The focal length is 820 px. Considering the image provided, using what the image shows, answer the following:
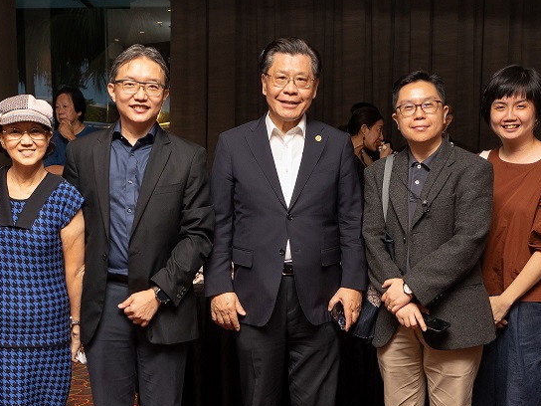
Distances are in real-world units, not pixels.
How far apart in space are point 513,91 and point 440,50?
555 centimetres

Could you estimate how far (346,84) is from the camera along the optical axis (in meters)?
8.07

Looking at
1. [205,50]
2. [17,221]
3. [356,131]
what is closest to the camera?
[17,221]

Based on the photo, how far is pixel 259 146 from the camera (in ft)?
9.04

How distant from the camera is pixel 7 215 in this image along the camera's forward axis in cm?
257

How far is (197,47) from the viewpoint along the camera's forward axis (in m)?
7.87

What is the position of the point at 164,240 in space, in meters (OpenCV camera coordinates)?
(-0.35, 0.12, 2.69)

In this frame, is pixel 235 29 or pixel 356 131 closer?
pixel 356 131

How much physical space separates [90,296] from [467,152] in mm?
1355

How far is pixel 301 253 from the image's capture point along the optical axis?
2.69 m

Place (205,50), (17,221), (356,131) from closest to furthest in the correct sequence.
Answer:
(17,221) < (356,131) < (205,50)

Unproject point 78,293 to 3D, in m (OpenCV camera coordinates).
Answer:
(-0.65, 0.31, 2.74)

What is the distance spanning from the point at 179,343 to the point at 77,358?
1.15 feet

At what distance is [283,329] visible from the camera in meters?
2.75

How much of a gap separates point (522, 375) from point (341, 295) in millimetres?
709

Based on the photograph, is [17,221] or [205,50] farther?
[205,50]

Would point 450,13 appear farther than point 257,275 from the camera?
Yes

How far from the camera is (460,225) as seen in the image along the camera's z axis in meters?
2.69

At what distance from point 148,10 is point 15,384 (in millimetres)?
6354

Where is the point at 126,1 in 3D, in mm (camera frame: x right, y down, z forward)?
(-1463, -2040, 8395)

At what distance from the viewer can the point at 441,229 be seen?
2716 millimetres

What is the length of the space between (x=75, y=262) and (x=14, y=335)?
31cm

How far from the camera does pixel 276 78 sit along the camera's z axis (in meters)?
2.70
